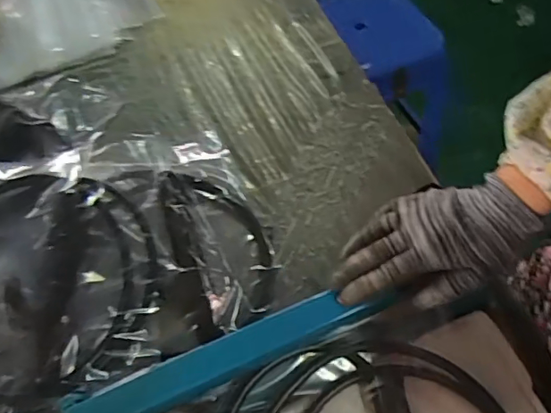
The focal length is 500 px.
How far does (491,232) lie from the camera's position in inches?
14.55

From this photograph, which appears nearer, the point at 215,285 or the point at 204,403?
the point at 204,403

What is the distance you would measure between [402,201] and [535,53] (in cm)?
168.7

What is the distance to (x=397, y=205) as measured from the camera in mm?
432

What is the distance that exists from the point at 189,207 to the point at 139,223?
0.056m

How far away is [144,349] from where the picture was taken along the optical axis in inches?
19.22

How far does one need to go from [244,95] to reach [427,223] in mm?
379

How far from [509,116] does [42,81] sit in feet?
2.034

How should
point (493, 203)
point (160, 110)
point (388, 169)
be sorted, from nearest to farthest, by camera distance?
1. point (493, 203)
2. point (388, 169)
3. point (160, 110)

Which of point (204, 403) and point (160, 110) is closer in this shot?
point (204, 403)

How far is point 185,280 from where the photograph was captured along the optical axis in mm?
523

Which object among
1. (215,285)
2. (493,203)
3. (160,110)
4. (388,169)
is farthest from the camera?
(160,110)

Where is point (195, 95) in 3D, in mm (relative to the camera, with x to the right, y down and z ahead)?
(-107, -151, 699)

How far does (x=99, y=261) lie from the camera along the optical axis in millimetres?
539

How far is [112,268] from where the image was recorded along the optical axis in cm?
54.0

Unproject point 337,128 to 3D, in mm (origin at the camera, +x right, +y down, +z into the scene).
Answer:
(81, -100, 644)

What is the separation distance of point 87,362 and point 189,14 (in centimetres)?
55.0

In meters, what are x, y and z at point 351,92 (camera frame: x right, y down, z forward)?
(0.105, -0.155, 0.675)

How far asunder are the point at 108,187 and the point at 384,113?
35.3 cm

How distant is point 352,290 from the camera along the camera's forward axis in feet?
1.273

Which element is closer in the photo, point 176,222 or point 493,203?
point 493,203

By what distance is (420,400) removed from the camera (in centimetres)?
40.1

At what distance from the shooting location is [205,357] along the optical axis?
0.395m
